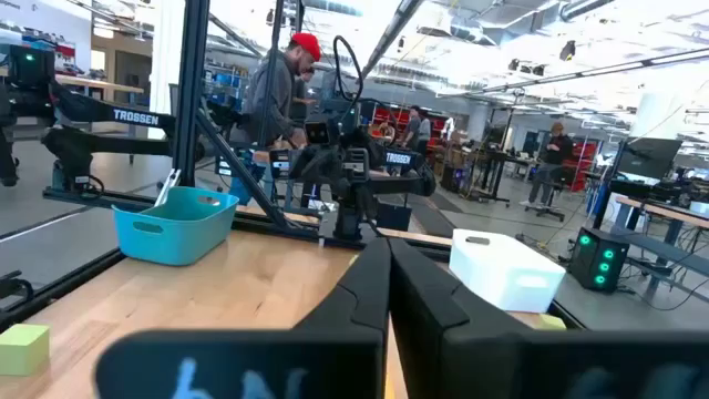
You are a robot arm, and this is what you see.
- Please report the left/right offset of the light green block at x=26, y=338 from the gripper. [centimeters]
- 30.4 centimeters to the left
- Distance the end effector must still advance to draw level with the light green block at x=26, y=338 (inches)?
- about 6.1 inches
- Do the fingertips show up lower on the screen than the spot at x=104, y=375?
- no
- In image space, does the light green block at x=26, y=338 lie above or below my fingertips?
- below
